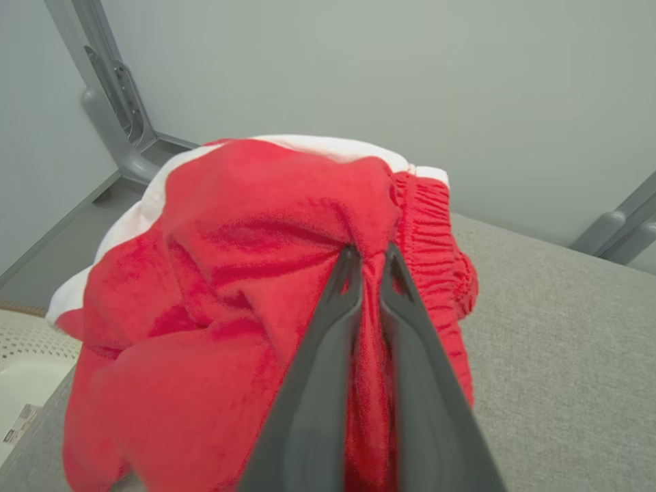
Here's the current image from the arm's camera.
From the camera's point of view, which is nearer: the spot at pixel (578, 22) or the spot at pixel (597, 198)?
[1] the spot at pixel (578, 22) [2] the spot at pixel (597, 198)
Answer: 1
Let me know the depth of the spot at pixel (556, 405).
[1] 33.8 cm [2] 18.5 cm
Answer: 2
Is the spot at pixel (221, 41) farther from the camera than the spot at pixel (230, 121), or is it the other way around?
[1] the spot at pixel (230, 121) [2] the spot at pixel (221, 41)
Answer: 1
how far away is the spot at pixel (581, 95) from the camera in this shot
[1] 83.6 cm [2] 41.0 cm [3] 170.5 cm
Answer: 2
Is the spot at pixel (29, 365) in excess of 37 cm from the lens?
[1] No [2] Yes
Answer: 2
